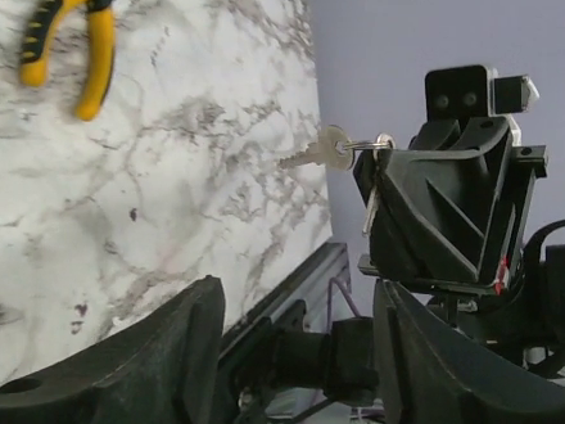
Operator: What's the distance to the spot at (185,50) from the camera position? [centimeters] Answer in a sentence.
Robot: From the viewpoint of this photo, the spot at (185,50) is 44.3 centimeters away.
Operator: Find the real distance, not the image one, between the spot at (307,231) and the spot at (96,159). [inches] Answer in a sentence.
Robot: The distance of the spot at (307,231) from the spot at (96,159) is about 15.7 inches.
